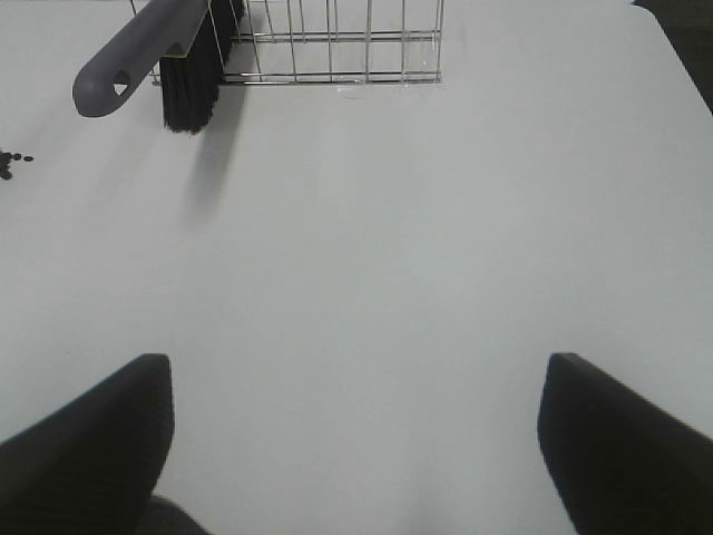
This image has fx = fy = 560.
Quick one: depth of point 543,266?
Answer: 42.8cm
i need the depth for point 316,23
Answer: 65.4cm
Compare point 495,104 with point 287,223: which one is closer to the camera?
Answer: Point 287,223
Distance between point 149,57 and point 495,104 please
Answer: 32.2cm
